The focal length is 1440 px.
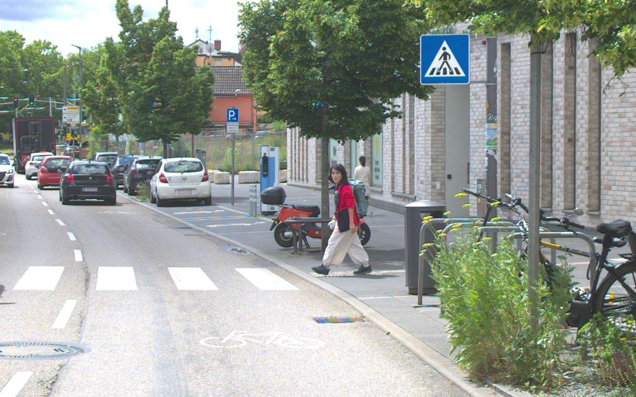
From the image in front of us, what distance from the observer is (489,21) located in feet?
34.9

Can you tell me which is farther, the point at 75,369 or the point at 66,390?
the point at 75,369

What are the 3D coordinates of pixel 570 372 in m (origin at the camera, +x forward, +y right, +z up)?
(9.77, 1.72, -1.17)

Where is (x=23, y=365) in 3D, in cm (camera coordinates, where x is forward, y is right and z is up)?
(1074, -220, -125)

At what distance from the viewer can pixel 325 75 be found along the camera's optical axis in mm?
22852

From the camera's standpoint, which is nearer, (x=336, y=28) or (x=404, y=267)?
(x=404, y=267)

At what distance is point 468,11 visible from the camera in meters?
10.6

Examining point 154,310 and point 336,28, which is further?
point 336,28

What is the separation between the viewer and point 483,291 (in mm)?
9896

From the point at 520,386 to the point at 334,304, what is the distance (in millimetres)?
6542

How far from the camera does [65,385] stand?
9.99 metres

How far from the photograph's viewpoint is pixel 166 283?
60.8 ft

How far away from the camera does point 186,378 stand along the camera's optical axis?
10.3 metres

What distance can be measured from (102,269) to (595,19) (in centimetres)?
1362

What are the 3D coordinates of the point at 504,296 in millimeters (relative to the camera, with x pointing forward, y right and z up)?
(9786, 1268, -667)

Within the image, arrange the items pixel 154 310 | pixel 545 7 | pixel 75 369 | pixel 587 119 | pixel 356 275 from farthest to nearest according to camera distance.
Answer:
pixel 587 119 > pixel 356 275 > pixel 154 310 > pixel 75 369 > pixel 545 7

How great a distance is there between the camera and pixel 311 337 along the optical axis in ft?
42.3

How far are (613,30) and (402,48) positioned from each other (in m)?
15.1

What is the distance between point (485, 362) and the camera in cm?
999

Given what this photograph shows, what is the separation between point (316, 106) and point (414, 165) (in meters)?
11.8

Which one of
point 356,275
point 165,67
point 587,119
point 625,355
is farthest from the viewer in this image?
point 165,67

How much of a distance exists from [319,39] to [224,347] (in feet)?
35.1

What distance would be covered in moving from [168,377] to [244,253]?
14.6m
